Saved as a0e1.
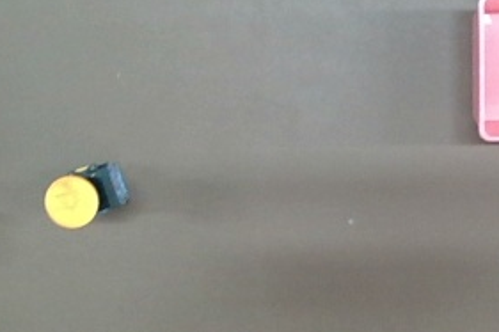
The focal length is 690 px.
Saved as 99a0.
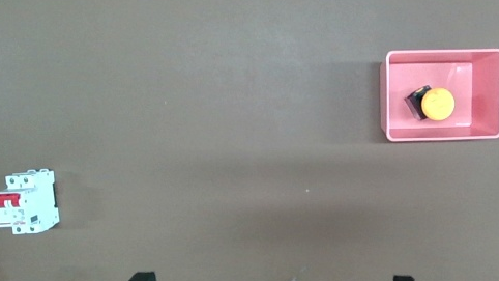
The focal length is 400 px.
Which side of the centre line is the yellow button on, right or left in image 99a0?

right

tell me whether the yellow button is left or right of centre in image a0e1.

left

